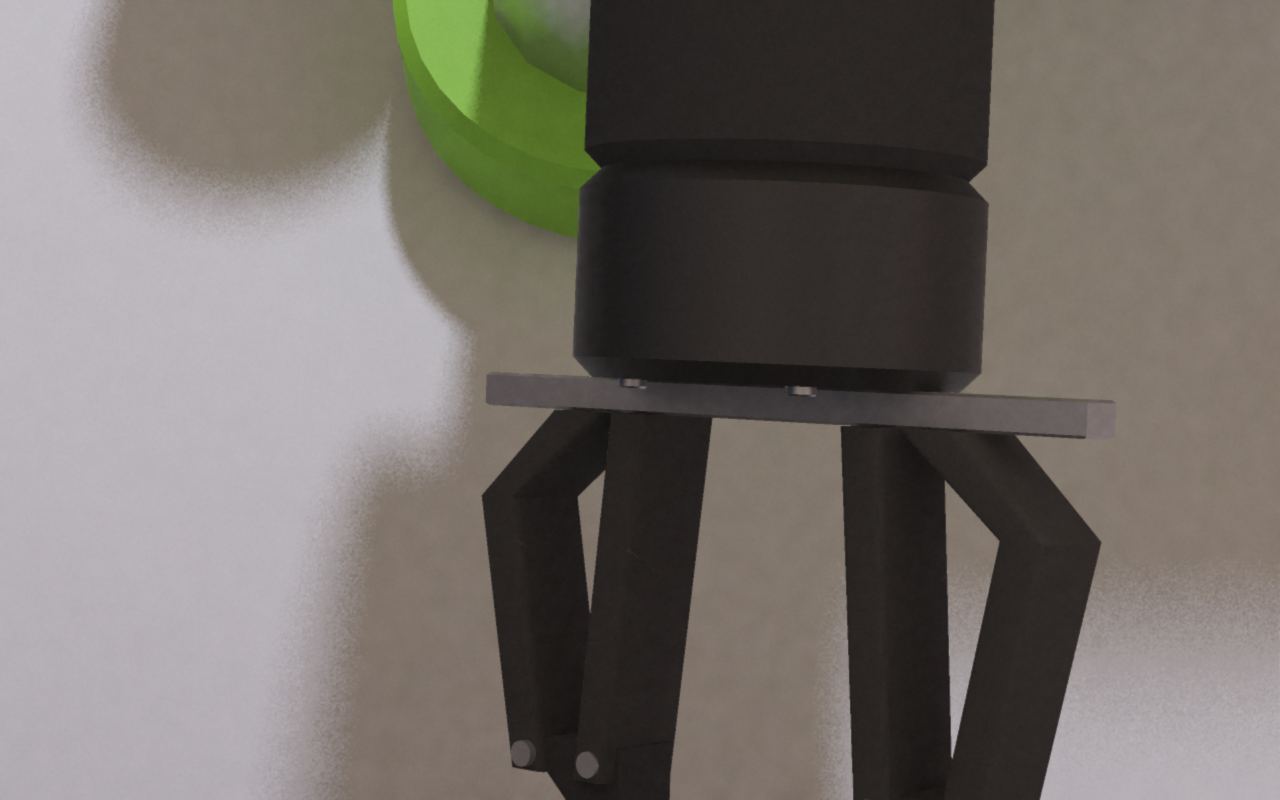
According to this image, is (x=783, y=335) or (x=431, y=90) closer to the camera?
(x=783, y=335)

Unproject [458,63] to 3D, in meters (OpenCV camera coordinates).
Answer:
(-0.050, -0.093, 0.671)

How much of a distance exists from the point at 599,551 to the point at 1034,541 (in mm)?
84

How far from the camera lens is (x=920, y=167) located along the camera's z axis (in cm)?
38.3

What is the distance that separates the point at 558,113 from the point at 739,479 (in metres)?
0.111

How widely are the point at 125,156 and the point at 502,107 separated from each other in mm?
117

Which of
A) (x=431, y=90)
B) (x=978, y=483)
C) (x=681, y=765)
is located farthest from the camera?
(x=431, y=90)

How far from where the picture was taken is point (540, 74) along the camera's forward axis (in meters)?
0.669

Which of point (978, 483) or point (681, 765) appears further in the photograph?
point (681, 765)

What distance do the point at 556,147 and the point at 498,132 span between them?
0.017 m

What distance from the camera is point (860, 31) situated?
374 millimetres

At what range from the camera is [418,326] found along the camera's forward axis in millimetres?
675

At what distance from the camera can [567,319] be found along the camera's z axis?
675mm

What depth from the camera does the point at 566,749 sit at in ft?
1.394

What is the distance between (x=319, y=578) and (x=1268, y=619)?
248 mm

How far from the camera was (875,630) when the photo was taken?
0.382 m

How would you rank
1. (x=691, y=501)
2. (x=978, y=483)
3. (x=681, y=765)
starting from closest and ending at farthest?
1. (x=978, y=483)
2. (x=691, y=501)
3. (x=681, y=765)

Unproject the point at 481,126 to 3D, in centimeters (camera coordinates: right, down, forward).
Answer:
(-4.3, -7.4, 66.2)

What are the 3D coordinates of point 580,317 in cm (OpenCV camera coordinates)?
(-1.0, -1.3, 39.8)

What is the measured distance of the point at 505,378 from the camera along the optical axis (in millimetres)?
439

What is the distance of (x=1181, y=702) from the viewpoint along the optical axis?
24.53 inches

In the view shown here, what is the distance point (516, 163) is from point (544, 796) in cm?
17.0
